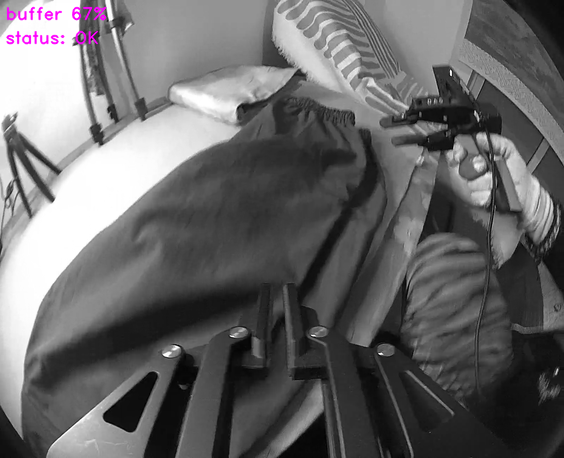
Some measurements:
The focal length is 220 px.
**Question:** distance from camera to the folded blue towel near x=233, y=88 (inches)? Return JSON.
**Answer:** {"result_in": 13.9}

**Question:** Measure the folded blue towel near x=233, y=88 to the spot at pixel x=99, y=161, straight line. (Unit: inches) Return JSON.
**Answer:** {"result_in": 11.4}

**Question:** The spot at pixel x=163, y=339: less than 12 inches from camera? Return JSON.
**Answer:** {"result": true}

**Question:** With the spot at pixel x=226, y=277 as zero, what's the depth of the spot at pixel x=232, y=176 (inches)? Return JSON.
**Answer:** {"result_in": 1.4}

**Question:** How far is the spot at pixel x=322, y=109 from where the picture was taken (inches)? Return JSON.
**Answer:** {"result_in": 11.8}

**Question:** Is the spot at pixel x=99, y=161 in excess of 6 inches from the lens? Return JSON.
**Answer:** {"result": true}

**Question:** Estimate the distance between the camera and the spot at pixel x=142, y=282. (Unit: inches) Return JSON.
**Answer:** {"result_in": 5.7}

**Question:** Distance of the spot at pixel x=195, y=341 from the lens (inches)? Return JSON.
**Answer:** {"result_in": 5.7}

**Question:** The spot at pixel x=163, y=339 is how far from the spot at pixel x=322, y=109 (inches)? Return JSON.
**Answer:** {"result_in": 14.4}

